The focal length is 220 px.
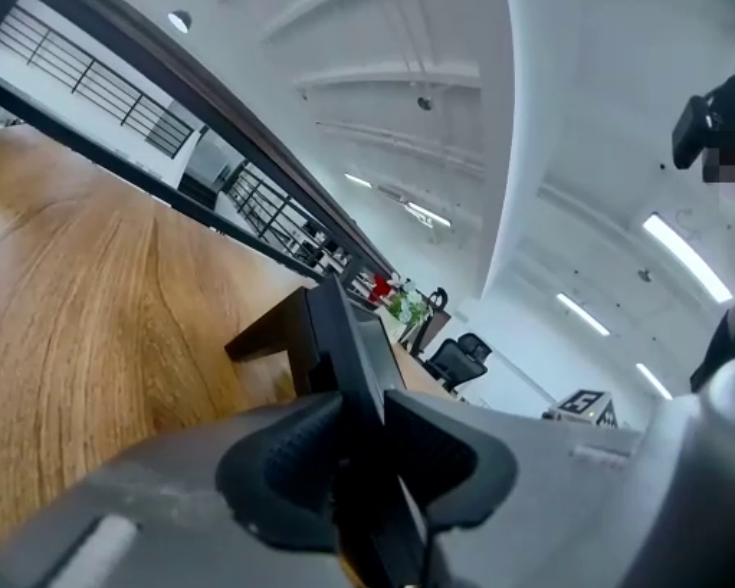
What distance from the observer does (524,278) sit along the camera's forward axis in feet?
14.346

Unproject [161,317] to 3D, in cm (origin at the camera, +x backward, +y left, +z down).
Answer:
(-13.0, 16.1, 2.1)

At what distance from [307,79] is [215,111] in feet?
16.684

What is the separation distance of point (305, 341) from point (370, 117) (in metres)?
4.720

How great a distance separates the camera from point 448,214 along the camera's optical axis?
440.9cm

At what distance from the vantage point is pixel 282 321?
13.7 centimetres

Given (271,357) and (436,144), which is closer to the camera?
(271,357)

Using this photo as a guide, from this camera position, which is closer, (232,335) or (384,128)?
(232,335)

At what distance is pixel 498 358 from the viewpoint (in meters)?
4.056

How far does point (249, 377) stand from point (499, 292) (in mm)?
5313

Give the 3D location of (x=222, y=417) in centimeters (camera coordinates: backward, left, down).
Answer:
(-11.3, 9.1, 8.1)

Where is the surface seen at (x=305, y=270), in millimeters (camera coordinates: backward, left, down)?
(-695, 204, -75)

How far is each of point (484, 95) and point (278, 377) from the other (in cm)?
158.4

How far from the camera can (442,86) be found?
2015 mm

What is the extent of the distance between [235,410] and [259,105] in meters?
5.811

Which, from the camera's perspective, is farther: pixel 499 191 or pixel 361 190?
pixel 361 190

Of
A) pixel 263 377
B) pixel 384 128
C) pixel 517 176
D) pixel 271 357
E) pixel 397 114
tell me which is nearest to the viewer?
pixel 263 377

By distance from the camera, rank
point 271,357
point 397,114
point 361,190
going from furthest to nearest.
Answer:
point 361,190
point 397,114
point 271,357

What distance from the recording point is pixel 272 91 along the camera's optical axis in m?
3.358

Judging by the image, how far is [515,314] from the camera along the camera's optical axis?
4209mm

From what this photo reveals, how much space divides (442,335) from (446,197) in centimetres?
294.8

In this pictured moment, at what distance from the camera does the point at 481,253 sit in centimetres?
274.2

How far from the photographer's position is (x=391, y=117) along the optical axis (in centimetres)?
310.6
